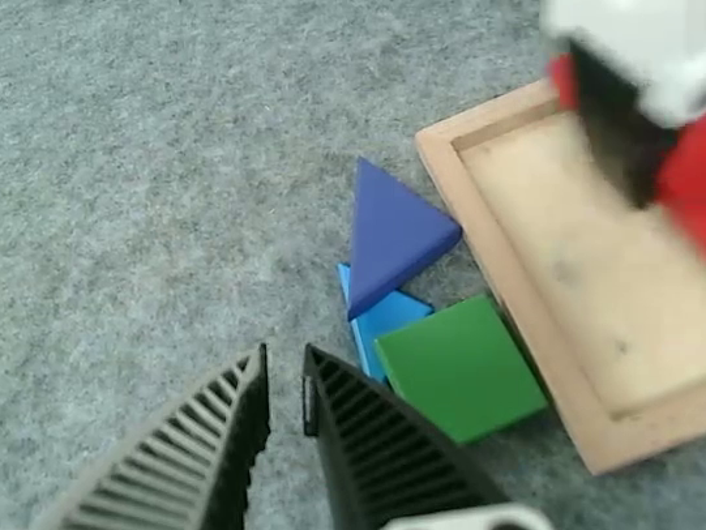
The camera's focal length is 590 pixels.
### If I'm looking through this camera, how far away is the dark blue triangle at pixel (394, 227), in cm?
about 19.2 cm

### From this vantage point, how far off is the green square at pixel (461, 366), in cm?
about 16.3 cm

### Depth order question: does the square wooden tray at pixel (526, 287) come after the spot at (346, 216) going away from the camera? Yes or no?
no

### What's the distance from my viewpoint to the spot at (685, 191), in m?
about 0.166 m

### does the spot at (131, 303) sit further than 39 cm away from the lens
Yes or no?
no

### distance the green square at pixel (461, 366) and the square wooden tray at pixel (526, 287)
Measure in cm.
about 3.4 cm

